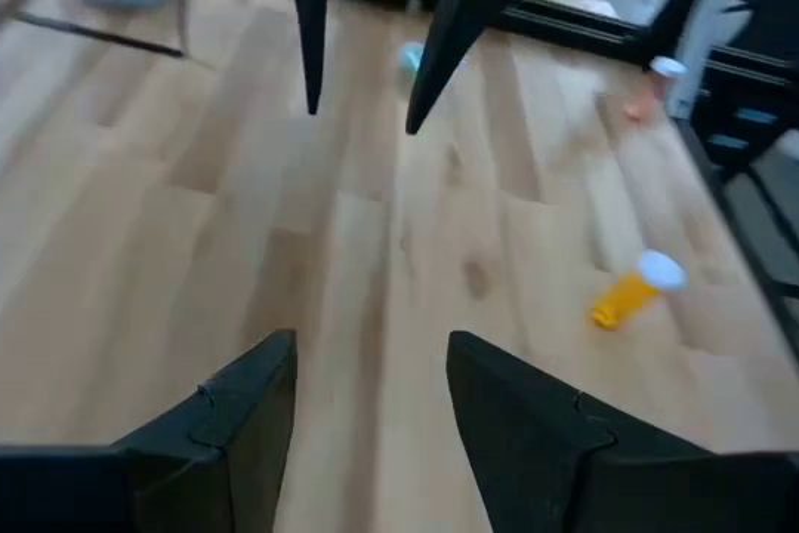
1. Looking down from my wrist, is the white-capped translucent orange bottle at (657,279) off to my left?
no
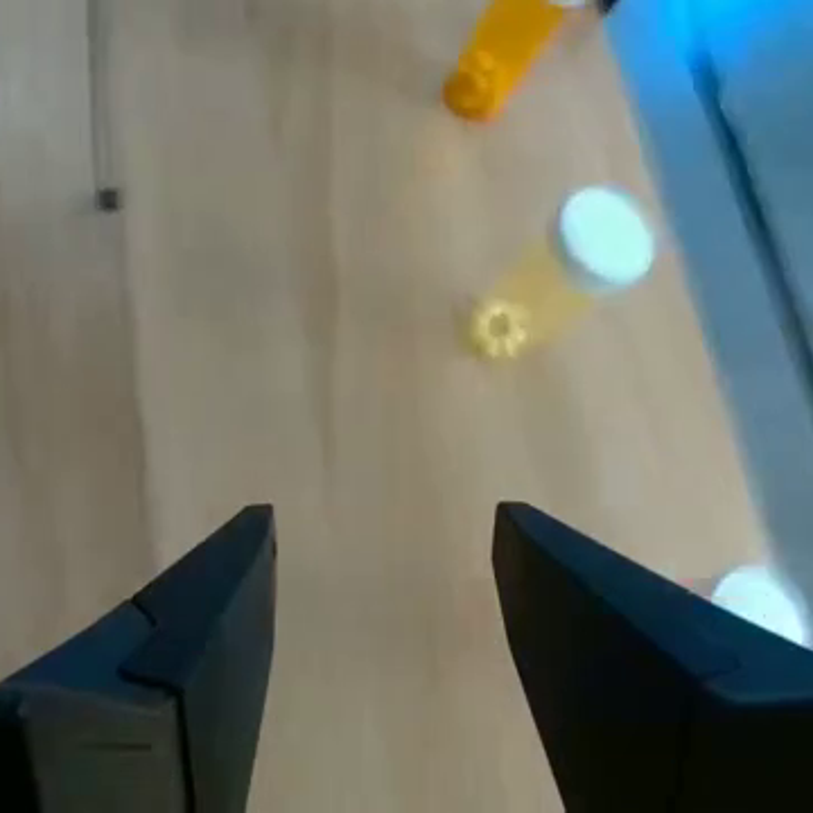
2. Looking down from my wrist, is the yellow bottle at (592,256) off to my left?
no
